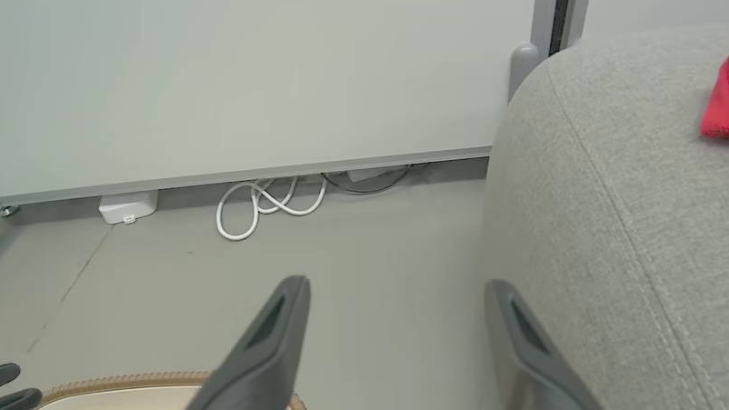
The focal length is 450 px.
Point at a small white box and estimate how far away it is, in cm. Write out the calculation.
Position in the image: (124, 206)
Endpoints: (99, 210), (156, 205)
Size in pixels = sqrt((156 - 99)**2 + (210 - 205)**2) = 57 px
True size ~ 9.9 cm
Depth = focal length * true size / size in pixels = 450 * 9.9 / 57 = 78.2 cm
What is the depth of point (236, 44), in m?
0.61
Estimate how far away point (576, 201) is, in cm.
25.9
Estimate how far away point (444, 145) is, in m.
0.74
